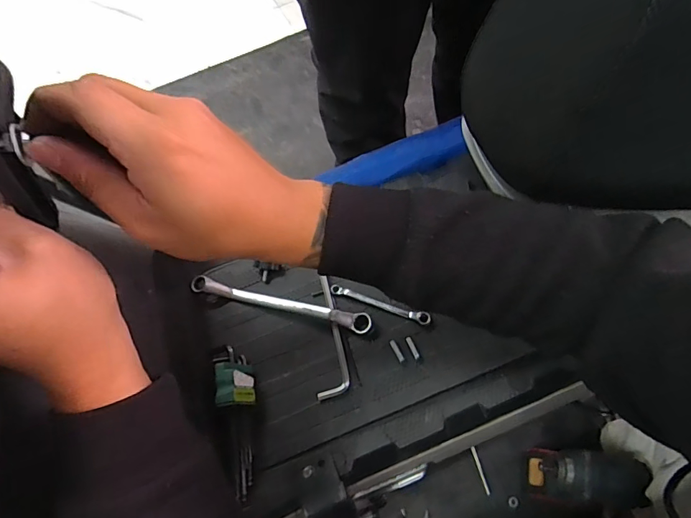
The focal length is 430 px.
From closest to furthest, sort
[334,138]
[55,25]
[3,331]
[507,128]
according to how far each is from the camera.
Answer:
[3,331], [507,128], [334,138], [55,25]

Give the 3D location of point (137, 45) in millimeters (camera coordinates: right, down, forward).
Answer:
(-732, -757, 1617)

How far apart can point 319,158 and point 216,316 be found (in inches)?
24.13

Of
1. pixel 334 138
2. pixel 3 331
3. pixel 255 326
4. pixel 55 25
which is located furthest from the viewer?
pixel 55 25

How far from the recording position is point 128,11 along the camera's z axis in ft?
5.674

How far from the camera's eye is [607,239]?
0.870 feet

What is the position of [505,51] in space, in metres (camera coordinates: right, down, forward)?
(0.120, -0.154, 0.315)

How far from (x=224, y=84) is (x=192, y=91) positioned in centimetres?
9.2

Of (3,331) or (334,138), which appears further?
(334,138)

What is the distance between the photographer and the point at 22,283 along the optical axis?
9.12 inches

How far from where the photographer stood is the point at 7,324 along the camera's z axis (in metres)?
0.227

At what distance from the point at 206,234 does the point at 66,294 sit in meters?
0.079

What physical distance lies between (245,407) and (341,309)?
0.546 ft

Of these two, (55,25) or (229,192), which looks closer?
(229,192)

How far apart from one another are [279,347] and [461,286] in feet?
1.138

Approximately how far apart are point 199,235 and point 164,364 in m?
0.293

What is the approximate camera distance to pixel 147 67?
1.542 meters

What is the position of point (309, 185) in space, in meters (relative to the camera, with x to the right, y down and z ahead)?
(-0.023, -0.048, 0.286)

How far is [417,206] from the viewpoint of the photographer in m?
0.278

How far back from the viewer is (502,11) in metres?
0.308

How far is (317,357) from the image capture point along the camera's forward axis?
0.556 metres

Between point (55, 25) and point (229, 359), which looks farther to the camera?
point (55, 25)

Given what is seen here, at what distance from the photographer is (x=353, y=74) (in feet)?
2.108
